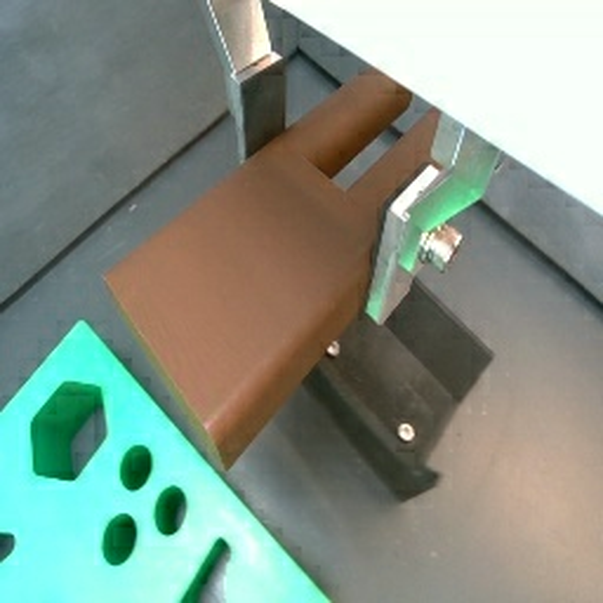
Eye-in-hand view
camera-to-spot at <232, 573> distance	214 mm
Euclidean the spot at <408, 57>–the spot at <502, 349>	298 mm
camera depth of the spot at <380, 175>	149 mm
